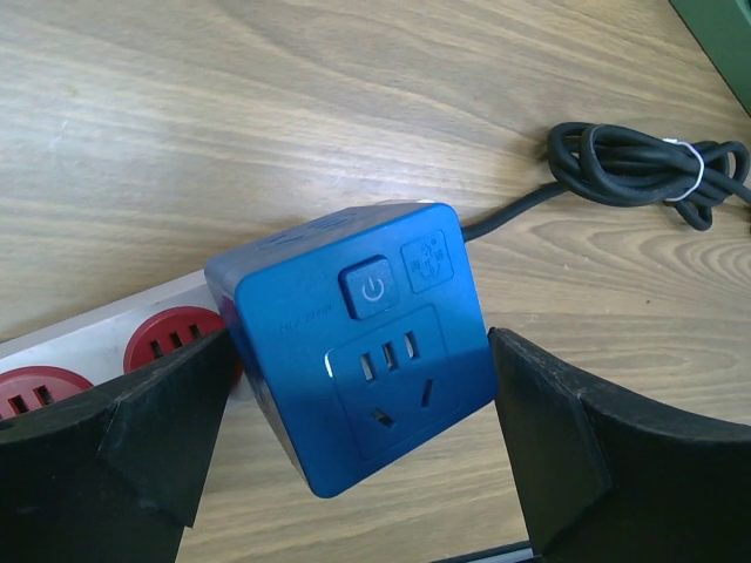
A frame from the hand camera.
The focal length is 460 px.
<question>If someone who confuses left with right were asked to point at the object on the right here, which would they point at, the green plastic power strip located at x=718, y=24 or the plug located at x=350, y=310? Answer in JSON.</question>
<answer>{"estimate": "the plug"}</answer>
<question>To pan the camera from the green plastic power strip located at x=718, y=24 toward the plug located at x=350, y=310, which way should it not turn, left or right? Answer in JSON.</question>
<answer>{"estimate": "right"}</answer>
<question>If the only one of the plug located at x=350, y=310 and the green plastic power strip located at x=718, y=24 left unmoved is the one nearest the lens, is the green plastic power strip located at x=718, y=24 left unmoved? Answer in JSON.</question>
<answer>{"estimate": "no"}</answer>
